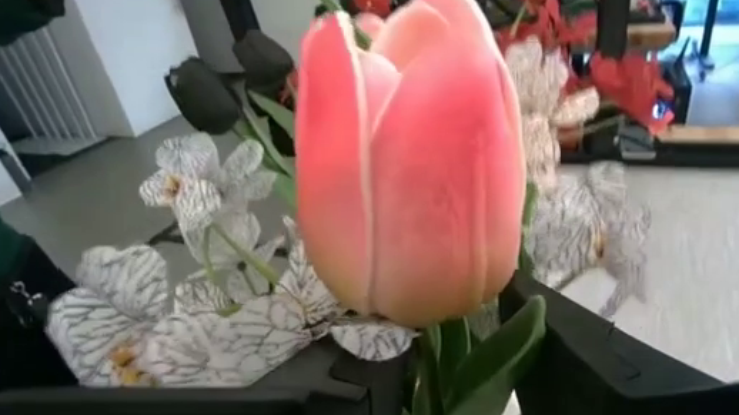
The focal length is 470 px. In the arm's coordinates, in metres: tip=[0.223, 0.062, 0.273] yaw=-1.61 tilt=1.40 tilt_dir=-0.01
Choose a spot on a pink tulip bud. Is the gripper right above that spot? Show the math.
Pink tulip bud: pixel (410, 154)
Going straight down, the gripper lands at: (468, 294)
Gap right in the image ~ -0.007 m
Gap up in the image ~ -0.016 m (measured parallel to the ground, though from here the point appears above the landing spot)
Image right, in the arm's axes = (cos(yaw), sin(yaw)) = (cos(-1.61), sin(-1.61)) = (-0.039, -0.999)
Image up, in the arm's axes = (-sin(yaw), cos(yaw)) = (0.999, -0.039)
Move = gap right * image right + gap up * image up = -0.007 * (-0.039, -0.999) + (-0.016) * (0.999, -0.039) = (-0.016, 0.008) m
Target = tip + move = (0.223, 0.062) + (-0.016, 0.008) = (0.207, 0.070) m
Distance to move = sqrt((-0.016)**2 + 0.008**2) = 0.018 m
Lined up (within 0.02 m)? 0.018 < 0.02, so yes
